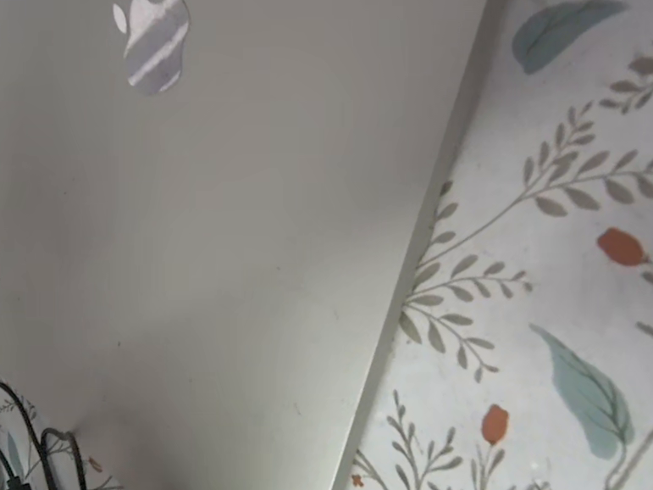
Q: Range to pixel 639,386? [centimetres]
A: approx. 13.2cm
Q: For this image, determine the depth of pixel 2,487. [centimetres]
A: approx. 29.0cm
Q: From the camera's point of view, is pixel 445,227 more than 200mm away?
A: no
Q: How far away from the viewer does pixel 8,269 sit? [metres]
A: approx. 0.252m
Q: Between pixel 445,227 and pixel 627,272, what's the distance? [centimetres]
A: approx. 4.4cm
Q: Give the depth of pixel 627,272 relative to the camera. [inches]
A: approx. 5.3in
